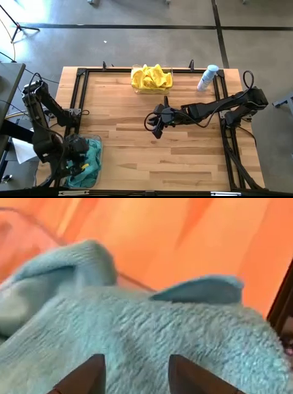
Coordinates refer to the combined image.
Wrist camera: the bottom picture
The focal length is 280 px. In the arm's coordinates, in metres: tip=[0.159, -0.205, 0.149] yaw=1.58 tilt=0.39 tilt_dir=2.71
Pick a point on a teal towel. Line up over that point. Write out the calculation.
Teal towel: pixel (122, 336)
Spot straight below the gripper: (122, 356)
Error right in the picture ≈ 0.000 m
Error up in the picture ≈ 0.011 m
Picture right, in the arm's axes = (cos(yaw), sin(yaw)) = (cos(1.58), sin(1.58)) = (-0.009, 1.000)
Picture up, in the arm's axes = (-sin(yaw), cos(yaw)) = (-1.000, -0.009)
Move = error right × picture right + error up × picture up = 0.000 × (-0.009, 1.000) + 0.011 × (-1.000, -0.009) = (-0.011, 0.000) m
Target = tip + move = (0.159, -0.205) + (-0.011, 0.000) = (0.148, -0.205) m
Distance to move = √((-0.011)² + 0.000²) = 0.011 m
Already lined up (within 0.02 m)? 0.011 < 0.02, so yes
